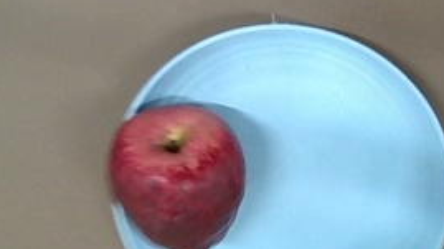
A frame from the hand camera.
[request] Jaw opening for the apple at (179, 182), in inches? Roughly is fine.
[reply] About 3 inches across.
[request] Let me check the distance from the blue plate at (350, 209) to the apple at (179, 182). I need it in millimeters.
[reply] My estimate is 116 millimeters.
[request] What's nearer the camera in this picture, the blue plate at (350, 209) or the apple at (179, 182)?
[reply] The apple.
